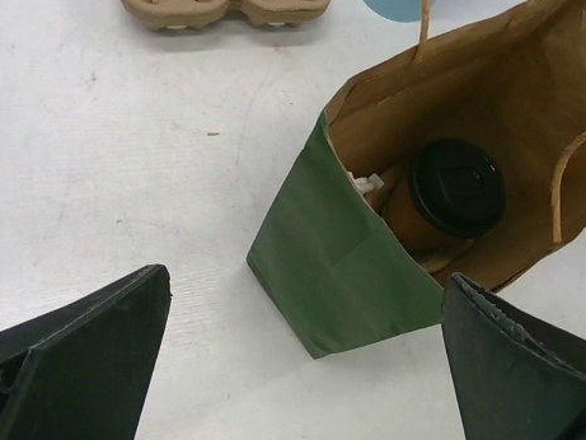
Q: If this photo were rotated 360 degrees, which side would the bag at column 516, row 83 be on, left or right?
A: right
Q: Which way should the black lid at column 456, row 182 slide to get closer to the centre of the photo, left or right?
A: left
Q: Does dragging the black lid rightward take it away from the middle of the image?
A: yes
